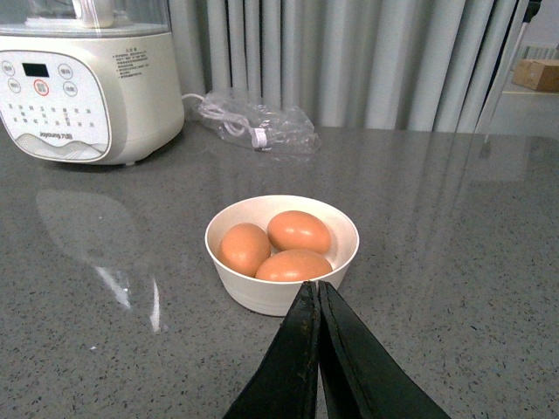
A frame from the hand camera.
- Is the camera more than 47 mm away from the spot at (x=319, y=310)?
- yes
- Depth to the spot at (x=36, y=312), please. [mm] A rough figure will do. Tell me briefly.
- I'd say 258 mm.
- what is distance of the spot at (x=42, y=184) to the camera
[mm] A rough figure will do. Tell me briefly.
- Approximately 438 mm.
- I'd like the distance from the camera to the spot at (x=99, y=171). [mm] A rough figure will do. Tell me briefly.
- I'd estimate 475 mm.
